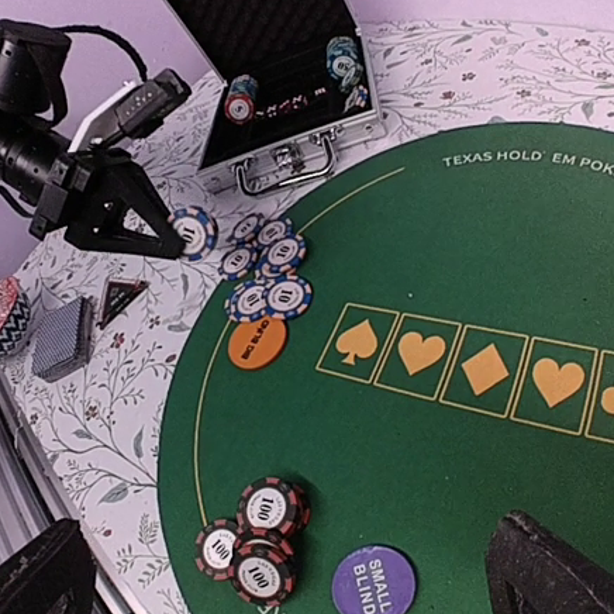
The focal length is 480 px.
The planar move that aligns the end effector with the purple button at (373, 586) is 4.7 centimetres to the right and 14.5 centimetres down.
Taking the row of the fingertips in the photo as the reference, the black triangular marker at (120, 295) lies above it.
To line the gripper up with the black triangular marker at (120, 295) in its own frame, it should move 16.8 centimetres to the left and 10.8 centimetres down.
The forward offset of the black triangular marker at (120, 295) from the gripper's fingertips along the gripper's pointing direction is 37.4 centimetres.
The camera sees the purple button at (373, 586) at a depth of 22.3 centimetres.
